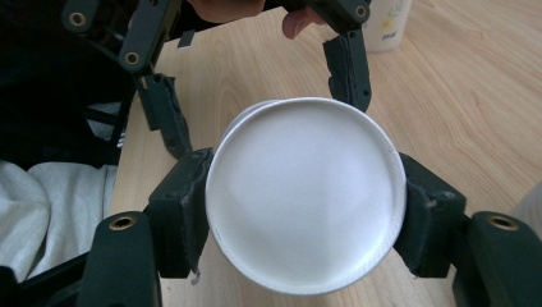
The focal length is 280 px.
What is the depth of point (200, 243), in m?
0.08
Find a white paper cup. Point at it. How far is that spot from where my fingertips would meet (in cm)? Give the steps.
Where the fingertips would meet: pixel (292, 169), depth ≈ 11.2 cm
White paper cup: pixel (306, 193), depth ≈ 8.3 cm
Ahead = object depth - fingertip depth = 8.3 - 11.2 = -2.9 cm
Right of the fingertips ≈ 0.2 cm
Down from the fingertips ≈ 0.6 cm
Distance = √(ahead² + right² + down²) = √((-2.9)² + 0.2² + 0.6²) = 3.0 cm
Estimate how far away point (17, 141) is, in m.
0.31
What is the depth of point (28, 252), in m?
0.22
